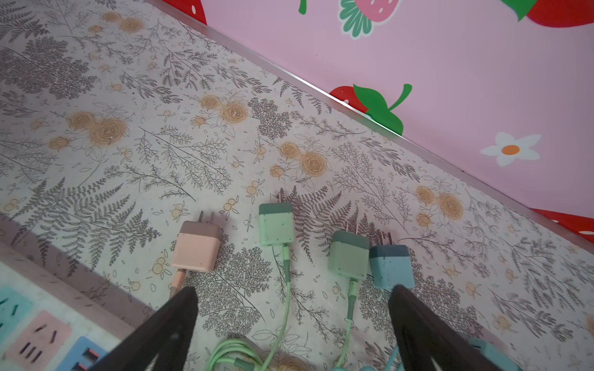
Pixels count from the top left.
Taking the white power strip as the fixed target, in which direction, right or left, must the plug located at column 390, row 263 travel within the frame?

left

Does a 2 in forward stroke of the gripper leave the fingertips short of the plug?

Yes

